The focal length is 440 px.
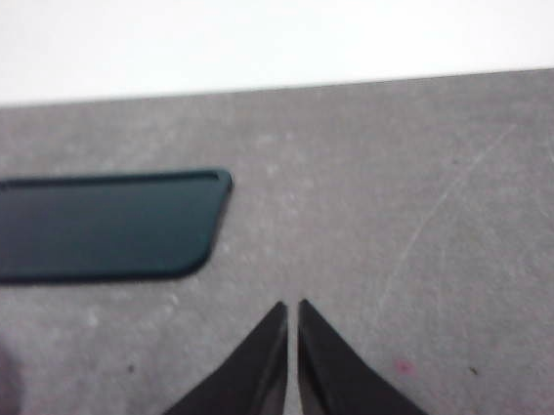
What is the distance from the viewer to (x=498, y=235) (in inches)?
13.10

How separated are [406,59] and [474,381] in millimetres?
538

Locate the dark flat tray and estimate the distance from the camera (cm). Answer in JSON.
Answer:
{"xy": [96, 226], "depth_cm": 39.6}

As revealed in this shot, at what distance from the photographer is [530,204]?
36.3 cm

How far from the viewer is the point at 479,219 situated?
1.157 feet

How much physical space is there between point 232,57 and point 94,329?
1.611 ft

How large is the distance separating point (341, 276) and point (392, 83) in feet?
1.462

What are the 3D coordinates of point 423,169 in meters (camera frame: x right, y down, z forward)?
(0.145, -0.038, 0.432)

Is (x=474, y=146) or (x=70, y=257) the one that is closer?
(x=70, y=257)

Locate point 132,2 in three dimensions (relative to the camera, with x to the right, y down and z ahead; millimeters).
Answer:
(-206, -293, 640)

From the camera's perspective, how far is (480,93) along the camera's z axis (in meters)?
0.594

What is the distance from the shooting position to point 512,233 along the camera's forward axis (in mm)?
332

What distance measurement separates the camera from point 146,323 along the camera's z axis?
0.965 feet

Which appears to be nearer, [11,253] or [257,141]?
[11,253]

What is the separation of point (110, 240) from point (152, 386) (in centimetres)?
15.7

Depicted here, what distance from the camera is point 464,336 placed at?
0.843 feet

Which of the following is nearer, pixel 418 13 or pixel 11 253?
pixel 11 253

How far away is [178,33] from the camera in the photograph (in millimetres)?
659
